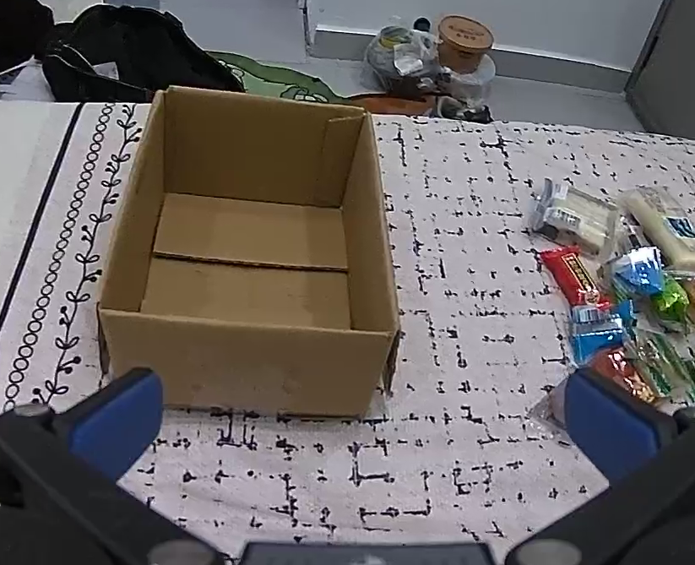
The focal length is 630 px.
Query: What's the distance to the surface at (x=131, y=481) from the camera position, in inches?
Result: About 13.4 in.
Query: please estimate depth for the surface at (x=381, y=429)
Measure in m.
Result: About 0.389 m.
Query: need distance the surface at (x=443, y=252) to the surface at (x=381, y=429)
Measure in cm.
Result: About 17.2 cm.
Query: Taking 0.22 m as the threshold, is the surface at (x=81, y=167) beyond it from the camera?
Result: Yes.
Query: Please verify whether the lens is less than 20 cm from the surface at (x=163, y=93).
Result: No.
